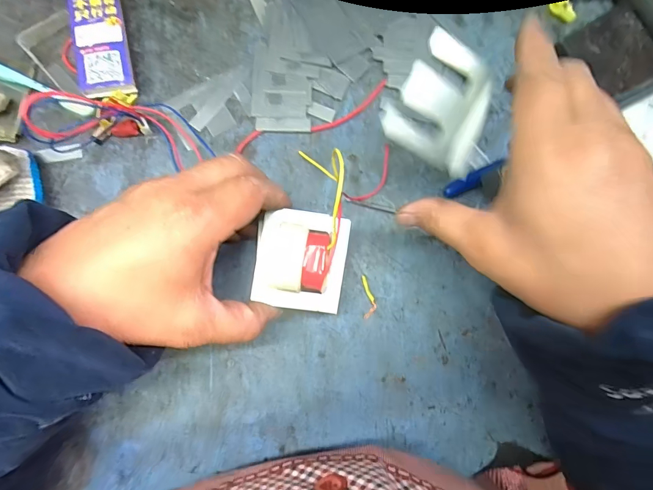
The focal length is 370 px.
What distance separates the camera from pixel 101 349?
0.623 ft

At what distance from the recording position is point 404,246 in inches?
11.68

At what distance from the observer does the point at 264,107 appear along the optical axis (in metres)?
0.305

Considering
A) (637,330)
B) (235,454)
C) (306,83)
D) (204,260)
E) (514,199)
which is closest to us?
(637,330)

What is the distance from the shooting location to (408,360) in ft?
0.934

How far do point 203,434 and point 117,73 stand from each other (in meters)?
0.275

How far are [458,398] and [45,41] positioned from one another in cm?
42.4

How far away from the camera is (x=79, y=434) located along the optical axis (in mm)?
274

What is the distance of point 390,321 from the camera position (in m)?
0.289

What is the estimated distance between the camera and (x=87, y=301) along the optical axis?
19.2cm

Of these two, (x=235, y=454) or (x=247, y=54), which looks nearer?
(x=235, y=454)

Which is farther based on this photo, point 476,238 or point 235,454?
point 235,454

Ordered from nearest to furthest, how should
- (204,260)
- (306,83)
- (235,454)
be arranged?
(204,260)
(235,454)
(306,83)

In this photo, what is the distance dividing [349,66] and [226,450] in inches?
12.37

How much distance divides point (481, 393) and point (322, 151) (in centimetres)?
23.2

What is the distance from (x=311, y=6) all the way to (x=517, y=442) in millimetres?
393

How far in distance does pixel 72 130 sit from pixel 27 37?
0.099m

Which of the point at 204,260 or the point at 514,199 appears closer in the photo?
the point at 514,199

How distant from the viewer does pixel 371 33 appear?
0.314 metres

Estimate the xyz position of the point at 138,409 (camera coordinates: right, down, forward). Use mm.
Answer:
(-133, 118, 279)

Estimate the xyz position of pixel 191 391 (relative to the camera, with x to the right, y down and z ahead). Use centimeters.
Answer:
(-9.7, 10.8, 28.1)

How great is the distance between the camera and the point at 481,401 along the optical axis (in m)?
0.282

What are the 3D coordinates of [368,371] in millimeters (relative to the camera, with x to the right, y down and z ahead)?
(33, 98, 284)
